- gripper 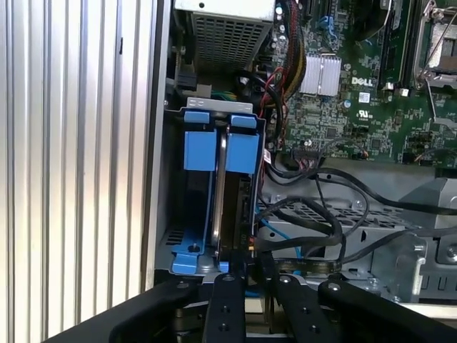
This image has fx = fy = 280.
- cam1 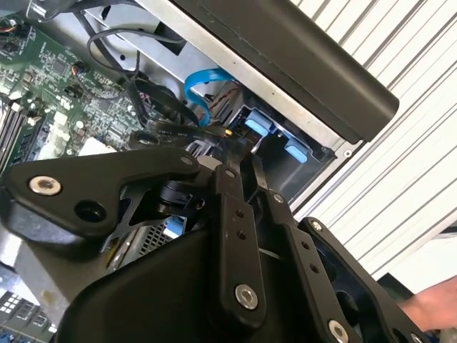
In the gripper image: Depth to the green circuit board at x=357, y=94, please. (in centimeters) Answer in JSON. {"estimate_cm": 33.2}
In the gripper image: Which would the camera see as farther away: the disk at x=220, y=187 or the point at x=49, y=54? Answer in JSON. {"estimate": "point at x=49, y=54"}
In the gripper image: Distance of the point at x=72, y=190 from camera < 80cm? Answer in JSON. {"estimate": true}
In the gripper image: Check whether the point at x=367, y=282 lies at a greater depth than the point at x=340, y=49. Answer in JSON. {"estimate": false}
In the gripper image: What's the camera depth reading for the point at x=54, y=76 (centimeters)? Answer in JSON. {"estimate_cm": 31.6}
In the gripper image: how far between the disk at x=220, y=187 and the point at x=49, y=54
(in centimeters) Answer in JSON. {"estimate_cm": 26.8}
